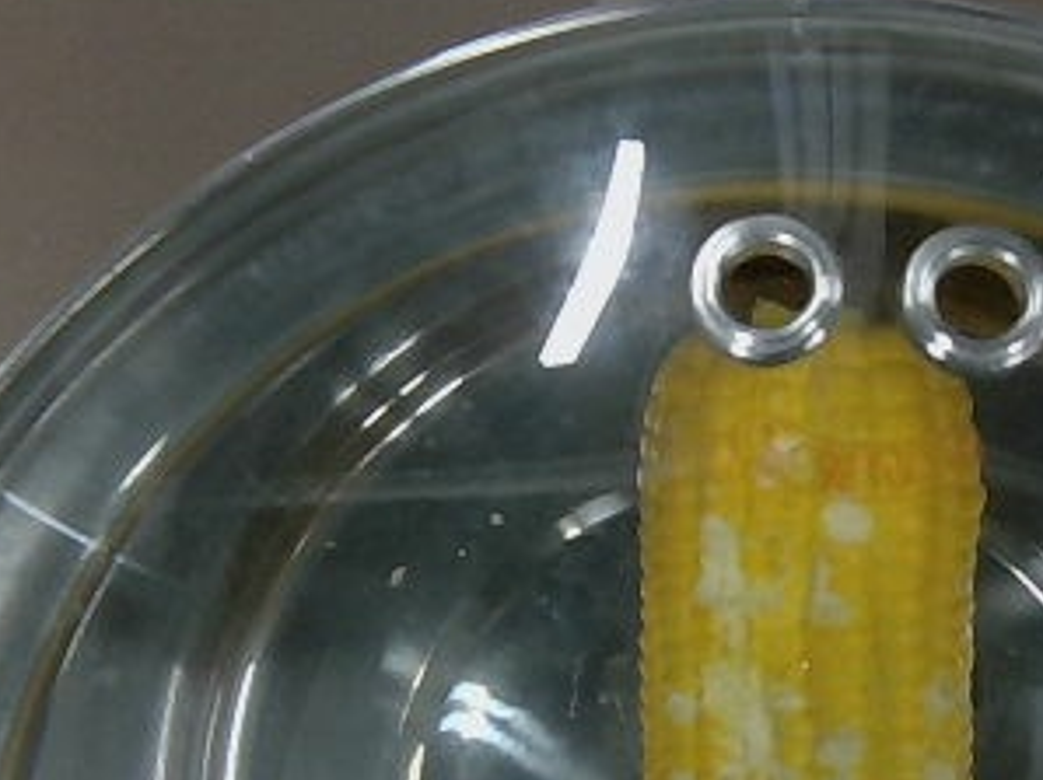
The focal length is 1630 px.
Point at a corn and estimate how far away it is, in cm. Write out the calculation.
Location: (810, 491)
Opposite edges: (645, 598), (971, 598)
Span in the image = 971 - 645 = 326 px
Real span ≈ 4.7 cm
Distance from the camera = focal length * real span / span in the image = 1630 * 4.7 / 326 = 23.5 cm
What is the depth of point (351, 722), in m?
0.270
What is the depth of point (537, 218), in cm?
19.7
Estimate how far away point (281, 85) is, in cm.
31.1
